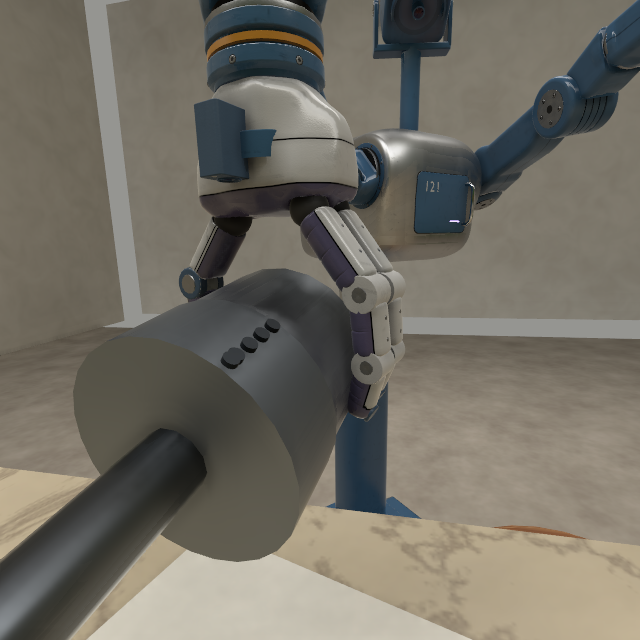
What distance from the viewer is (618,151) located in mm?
5105

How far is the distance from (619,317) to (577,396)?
11.473 feet

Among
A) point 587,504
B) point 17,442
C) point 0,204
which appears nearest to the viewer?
point 587,504

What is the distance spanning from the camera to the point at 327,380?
165 mm

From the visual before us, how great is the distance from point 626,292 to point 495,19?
407.2 centimetres

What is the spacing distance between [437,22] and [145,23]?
7.34 meters

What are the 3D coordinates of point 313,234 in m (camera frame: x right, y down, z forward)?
(-0.003, -0.039, 0.180)

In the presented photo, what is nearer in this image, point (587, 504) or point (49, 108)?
point (587, 504)

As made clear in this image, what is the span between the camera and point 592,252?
5.39 m

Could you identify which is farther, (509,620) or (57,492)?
(57,492)

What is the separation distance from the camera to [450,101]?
17.765 ft

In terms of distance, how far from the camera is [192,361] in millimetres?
128

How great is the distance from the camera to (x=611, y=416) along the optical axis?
257.0 cm

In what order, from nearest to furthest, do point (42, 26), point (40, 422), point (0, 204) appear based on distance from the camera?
point (40, 422) < point (0, 204) < point (42, 26)

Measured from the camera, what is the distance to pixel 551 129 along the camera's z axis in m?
0.67

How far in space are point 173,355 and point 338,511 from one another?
0.37 m

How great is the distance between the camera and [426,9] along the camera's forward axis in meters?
0.77

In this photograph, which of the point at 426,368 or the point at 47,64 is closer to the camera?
the point at 426,368

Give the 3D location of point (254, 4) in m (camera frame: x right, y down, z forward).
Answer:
(-0.028, -0.137, 0.169)

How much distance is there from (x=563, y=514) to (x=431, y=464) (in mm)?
609

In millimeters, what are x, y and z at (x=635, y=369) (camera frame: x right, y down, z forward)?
(2797, 439, 3452)

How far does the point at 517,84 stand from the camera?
17.076 ft

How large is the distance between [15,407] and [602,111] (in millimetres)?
3808
